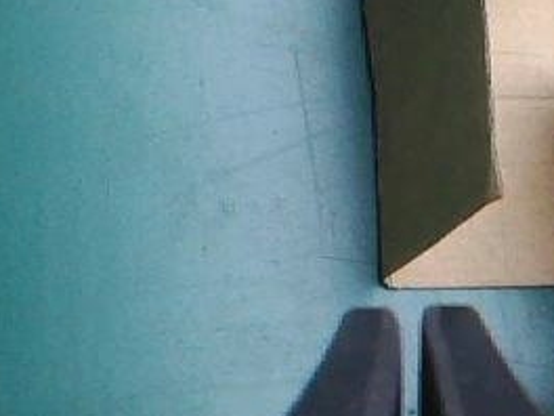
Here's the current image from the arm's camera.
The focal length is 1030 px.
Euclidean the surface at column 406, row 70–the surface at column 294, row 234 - 7cm.
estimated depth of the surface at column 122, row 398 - 33cm.
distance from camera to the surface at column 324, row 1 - 38cm.
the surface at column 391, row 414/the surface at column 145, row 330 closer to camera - The surface at column 391, row 414.
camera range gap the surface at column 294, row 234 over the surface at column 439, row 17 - 6cm.
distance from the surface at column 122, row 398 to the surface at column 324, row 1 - 15cm.
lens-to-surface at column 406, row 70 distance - 33cm.
